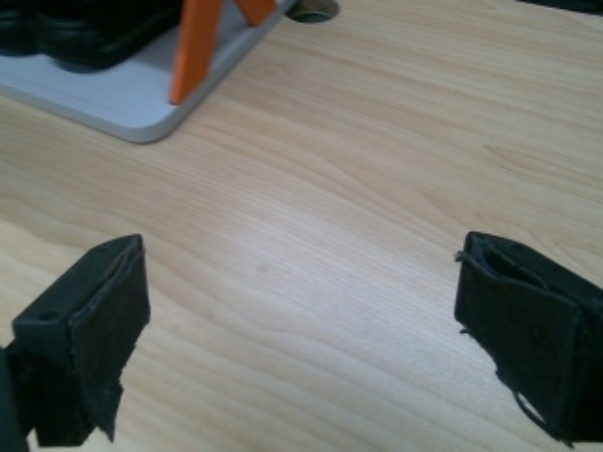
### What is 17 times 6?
17 times 6 is 102.

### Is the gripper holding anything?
No, it's empty.

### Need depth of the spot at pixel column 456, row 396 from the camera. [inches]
7.0 in

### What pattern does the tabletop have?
It has a pale wood-grain pattern with fine streaks.

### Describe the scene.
Two dark gripper fingers with frayed coverings reach in over a light wooden surface. At the upper left, a grey flat base holds orange uprights and something dark and rounded. The middle of the surface is empty.

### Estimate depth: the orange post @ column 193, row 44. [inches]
9.9 in

